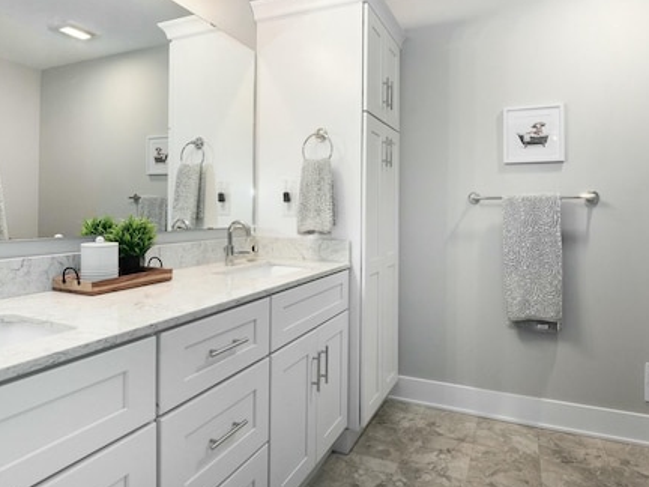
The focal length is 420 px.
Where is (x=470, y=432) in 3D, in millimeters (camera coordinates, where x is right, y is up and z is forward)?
(778, -986, 2261)

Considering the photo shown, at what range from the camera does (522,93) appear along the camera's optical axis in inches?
88.0

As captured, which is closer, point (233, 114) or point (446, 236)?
point (233, 114)

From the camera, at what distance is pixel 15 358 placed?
2.43ft

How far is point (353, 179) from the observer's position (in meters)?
2.02

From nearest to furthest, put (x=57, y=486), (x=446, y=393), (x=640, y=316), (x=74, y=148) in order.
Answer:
(x=57, y=486) < (x=74, y=148) < (x=640, y=316) < (x=446, y=393)

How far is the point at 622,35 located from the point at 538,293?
1398mm

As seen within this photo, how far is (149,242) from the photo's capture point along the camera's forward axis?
1.57 m

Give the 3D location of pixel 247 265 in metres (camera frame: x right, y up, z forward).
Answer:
(-0.35, -0.10, 2.01)

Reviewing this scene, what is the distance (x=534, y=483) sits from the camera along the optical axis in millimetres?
1839

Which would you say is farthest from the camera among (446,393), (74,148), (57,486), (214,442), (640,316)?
(446,393)

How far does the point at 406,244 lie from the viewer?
2590mm

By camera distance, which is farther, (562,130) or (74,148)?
(562,130)

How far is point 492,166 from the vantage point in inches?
91.7

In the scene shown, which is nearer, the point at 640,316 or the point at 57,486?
the point at 57,486

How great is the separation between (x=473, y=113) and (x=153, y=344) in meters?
2.09

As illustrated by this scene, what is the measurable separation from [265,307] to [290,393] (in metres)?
0.37

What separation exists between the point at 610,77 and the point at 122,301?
2.43m

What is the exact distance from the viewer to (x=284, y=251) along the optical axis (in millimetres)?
2181

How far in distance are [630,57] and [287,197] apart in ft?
6.21

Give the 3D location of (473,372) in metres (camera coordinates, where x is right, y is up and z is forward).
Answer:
(0.87, -0.74, 2.47)

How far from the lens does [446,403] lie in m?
2.53

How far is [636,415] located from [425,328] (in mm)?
1125
